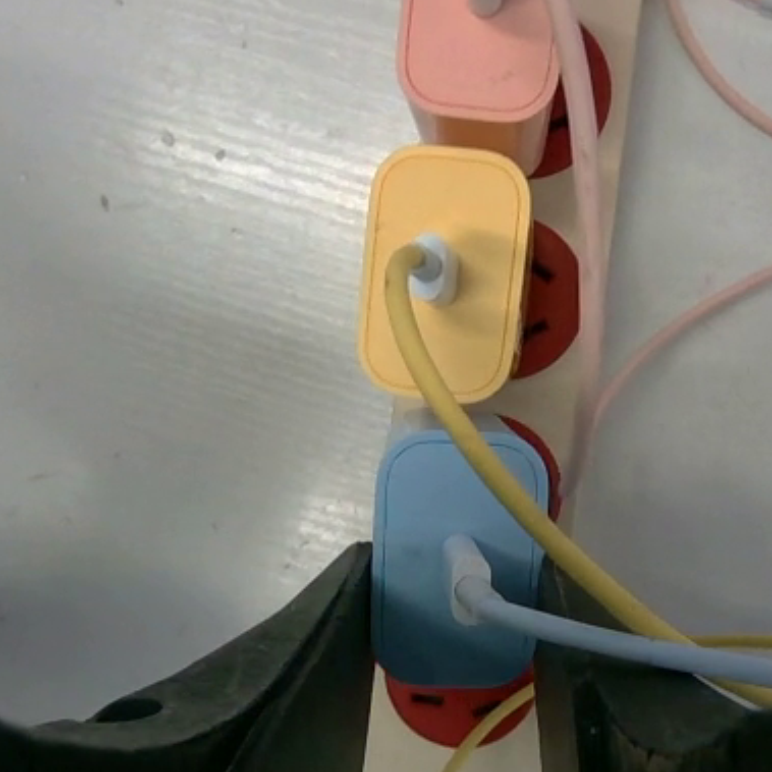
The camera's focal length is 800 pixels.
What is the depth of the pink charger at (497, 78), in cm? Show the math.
Physical size ≈ 2.7 cm
Edge pixels: (400, 78), (559, 78)
Size in the image = 559 - 400 = 159 px
Distance from the camera = focal length × physical size / size in the image = 800 × 2.7 / 159 = 13.6 cm
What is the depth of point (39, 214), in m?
0.213
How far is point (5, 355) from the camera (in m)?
0.218
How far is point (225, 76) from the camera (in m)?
0.206
